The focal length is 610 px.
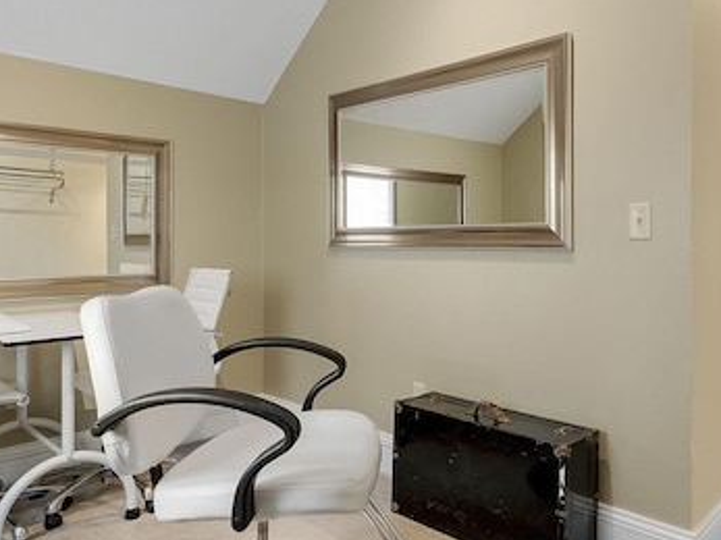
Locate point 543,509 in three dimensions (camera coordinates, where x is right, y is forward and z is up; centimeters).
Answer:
(59, 196, -77)

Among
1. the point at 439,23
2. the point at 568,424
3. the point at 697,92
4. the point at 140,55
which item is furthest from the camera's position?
the point at 140,55

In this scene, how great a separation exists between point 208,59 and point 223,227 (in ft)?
2.99

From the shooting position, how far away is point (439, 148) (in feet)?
8.67

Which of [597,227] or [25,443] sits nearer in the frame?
[597,227]

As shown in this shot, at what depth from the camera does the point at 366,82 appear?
2.94 m

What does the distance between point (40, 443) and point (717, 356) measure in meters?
2.90

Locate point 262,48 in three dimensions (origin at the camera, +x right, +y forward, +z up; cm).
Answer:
(-51, 326, 119)

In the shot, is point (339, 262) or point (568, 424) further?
point (339, 262)

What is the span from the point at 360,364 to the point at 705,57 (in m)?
2.00

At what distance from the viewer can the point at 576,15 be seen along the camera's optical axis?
6.80 feet

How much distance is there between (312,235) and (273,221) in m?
0.38

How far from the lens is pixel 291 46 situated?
130 inches

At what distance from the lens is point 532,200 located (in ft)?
7.36

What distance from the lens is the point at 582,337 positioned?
2.11 meters

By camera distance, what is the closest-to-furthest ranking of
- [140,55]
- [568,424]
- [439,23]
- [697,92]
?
1. [697,92]
2. [568,424]
3. [439,23]
4. [140,55]

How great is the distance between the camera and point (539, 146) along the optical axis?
2.22 m

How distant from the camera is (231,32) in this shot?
10.2 ft

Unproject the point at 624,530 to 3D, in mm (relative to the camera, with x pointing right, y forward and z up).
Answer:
(890, 2021, -870)

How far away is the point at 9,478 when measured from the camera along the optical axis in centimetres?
291

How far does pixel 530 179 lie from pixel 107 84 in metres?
2.12

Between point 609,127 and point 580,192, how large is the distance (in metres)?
0.24

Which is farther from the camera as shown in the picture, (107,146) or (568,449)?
(107,146)
